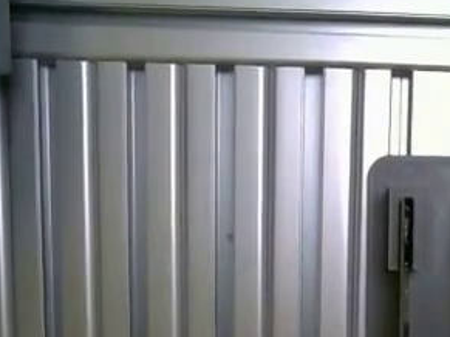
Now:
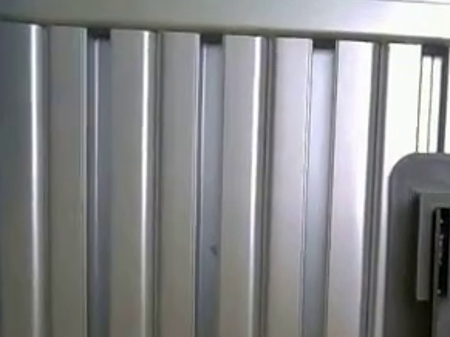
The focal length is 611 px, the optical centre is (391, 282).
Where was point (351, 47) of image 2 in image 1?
[335, 72]
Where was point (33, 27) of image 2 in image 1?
[84, 63]
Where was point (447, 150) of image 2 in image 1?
[413, 153]
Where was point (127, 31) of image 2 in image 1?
[158, 65]
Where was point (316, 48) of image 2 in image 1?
[307, 74]
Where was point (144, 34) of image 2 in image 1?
[171, 67]
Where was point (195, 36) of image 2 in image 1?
[212, 67]
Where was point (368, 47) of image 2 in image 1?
[349, 72]
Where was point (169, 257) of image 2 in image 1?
[194, 242]
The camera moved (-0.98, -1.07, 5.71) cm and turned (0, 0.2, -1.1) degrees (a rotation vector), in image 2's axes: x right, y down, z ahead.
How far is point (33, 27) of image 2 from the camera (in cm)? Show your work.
Same point in image 1: (84, 63)
Lens distortion: too large to triangulate
Depth by eye ≈ 21.3 cm
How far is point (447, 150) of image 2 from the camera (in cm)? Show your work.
Same point in image 1: (413, 153)
Lens distortion: small
Without the rotation = (413, 153) rotated by (0, -0.2, 1.1) degrees = (413, 153)
Parallax in x = 413 - 447 = -34 px
Pixels from centre = 413 - 391 = 22 px
Depth = (focal length * move right - pixels from centre * move ahead) / parallax = (611 * (-0.98) - 22 * 5.71) / (-34) = (-598.78 - 125.62) / (-34) = -724.4 / (-34) = 21.3 cm
